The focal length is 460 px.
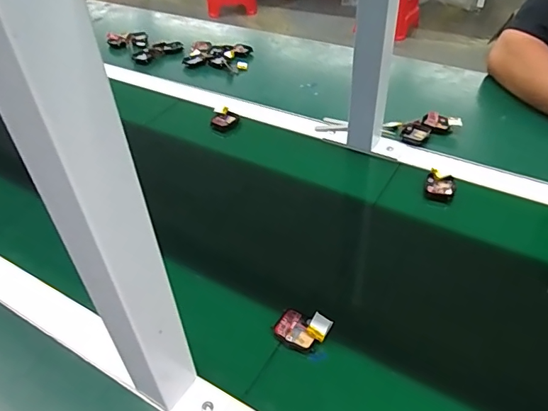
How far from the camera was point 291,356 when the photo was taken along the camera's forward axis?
438 millimetres

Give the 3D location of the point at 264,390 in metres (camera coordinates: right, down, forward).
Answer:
(-0.009, 0.167, 0.417)

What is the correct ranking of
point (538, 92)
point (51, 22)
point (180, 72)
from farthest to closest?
point (180, 72)
point (538, 92)
point (51, 22)

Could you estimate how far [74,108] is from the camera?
21.9cm

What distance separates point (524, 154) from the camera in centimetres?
70.1

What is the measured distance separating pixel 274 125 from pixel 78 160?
534 mm

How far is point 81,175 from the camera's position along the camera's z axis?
0.238 metres

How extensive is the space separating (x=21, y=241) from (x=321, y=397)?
400mm

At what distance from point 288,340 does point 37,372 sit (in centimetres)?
23.5

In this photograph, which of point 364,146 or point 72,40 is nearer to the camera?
point 72,40

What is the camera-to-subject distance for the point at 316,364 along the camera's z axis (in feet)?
1.424

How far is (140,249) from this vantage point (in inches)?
11.55

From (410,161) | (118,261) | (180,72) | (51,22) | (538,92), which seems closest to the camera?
(51,22)

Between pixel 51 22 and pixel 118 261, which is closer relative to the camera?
pixel 51 22

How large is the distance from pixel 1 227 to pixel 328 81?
572mm

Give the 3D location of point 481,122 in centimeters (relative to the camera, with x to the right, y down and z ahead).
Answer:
(34.3, -13.8, 76.2)

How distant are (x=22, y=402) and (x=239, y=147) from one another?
45.6cm

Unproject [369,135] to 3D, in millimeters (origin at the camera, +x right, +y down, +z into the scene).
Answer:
(135, -99, 651)

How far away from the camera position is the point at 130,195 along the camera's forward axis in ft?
0.893

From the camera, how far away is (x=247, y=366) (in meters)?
0.428

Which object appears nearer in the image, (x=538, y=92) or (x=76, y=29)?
(x=76, y=29)

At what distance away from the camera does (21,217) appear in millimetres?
583

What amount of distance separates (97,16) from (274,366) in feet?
3.445
